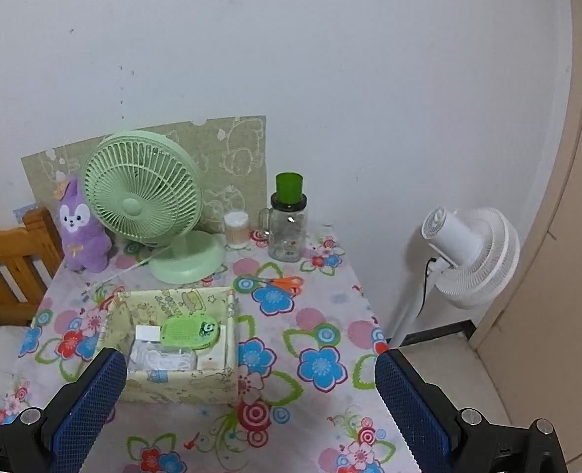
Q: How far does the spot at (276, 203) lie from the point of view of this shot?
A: ~599 mm.
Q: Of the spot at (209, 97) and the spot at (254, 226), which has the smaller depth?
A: The spot at (209, 97).
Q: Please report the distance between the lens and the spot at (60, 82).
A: ~448 mm.
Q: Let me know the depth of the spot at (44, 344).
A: ~425 mm.
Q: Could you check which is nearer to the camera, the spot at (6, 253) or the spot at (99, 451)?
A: The spot at (99, 451).
